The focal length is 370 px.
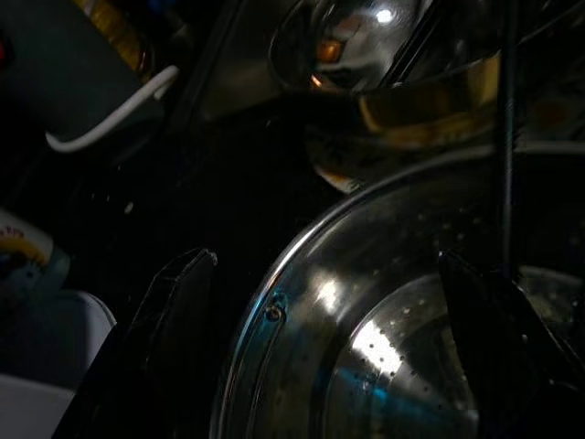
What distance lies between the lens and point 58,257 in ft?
1.03

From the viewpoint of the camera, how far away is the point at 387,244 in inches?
6.46

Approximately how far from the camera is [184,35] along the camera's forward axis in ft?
1.76

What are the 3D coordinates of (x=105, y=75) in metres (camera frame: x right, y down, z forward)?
(-0.182, -0.134, 0.352)

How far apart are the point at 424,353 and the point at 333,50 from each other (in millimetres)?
193

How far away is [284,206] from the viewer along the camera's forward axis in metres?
0.25

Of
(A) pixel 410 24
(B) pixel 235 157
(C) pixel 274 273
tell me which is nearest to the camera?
(C) pixel 274 273

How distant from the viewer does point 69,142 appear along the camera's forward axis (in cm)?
34.8

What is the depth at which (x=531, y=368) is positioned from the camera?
0.06 metres

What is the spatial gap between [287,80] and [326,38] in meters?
0.07

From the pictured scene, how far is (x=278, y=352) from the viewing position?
153 mm

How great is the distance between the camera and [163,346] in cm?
7.0

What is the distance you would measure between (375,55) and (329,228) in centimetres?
14.3

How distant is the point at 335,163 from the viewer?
0.828 ft

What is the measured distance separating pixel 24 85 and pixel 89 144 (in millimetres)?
66

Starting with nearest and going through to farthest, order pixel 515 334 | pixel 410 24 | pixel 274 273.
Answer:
pixel 515 334 < pixel 274 273 < pixel 410 24

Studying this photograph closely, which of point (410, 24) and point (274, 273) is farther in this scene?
point (410, 24)

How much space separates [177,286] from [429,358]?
0.12m

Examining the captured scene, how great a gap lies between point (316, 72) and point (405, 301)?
156 millimetres

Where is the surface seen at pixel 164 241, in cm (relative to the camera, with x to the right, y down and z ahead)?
(-9.9, 1.9, 27.8)

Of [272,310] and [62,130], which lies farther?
[62,130]

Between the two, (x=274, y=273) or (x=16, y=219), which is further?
(x=16, y=219)

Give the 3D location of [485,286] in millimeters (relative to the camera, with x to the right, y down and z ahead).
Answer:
(41, 15, 81)
